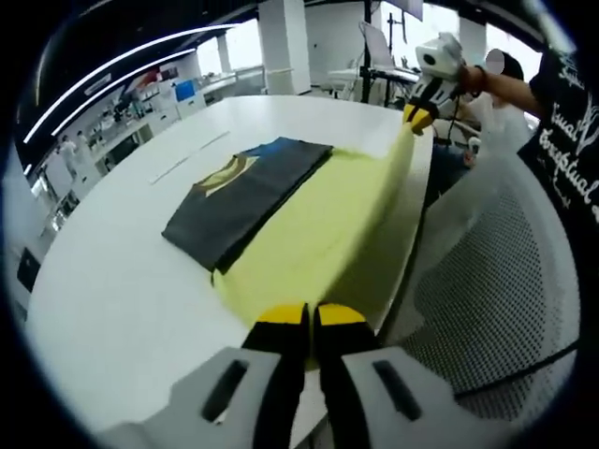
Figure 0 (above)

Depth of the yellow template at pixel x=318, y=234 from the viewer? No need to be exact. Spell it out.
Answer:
two hundred fifty-eight millimetres
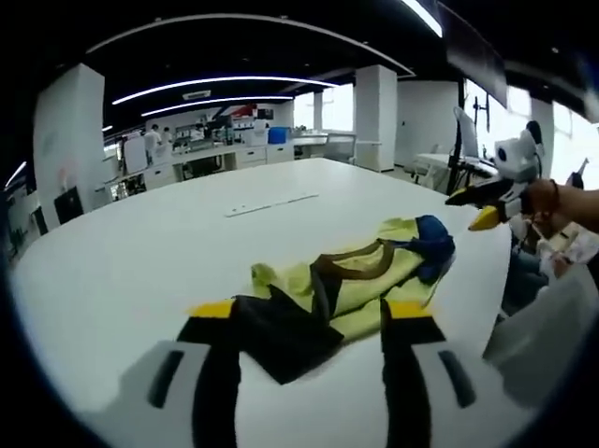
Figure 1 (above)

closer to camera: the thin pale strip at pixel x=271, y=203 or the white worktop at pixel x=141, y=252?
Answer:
the white worktop
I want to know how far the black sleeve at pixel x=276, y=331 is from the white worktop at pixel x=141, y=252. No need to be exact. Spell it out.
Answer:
three hundred ninety-three millimetres
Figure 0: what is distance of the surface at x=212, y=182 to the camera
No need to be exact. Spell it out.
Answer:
three hundred fifty-three millimetres
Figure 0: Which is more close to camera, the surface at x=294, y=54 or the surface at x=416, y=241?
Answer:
the surface at x=416, y=241
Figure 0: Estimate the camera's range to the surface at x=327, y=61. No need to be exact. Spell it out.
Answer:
three thousand six hundred seventy millimetres
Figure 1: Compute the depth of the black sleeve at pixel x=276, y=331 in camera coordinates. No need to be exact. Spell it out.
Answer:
one hundred seventy-one millimetres
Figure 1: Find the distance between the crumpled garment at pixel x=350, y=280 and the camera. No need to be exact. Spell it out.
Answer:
two hundred sixty-two millimetres
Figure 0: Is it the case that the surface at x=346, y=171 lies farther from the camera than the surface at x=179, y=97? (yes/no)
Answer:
no
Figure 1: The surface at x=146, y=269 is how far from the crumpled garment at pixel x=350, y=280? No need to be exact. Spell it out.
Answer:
three hundred eighty-three millimetres
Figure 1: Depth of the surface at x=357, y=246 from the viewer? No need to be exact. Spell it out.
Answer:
three hundred sixty-three millimetres
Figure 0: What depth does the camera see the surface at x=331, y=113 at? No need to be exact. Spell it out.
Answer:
five hundred eighty-three millimetres
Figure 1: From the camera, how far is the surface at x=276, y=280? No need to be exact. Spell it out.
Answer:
two hundred sixty-six millimetres
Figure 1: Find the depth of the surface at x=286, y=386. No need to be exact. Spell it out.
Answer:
one hundred forty-four millimetres
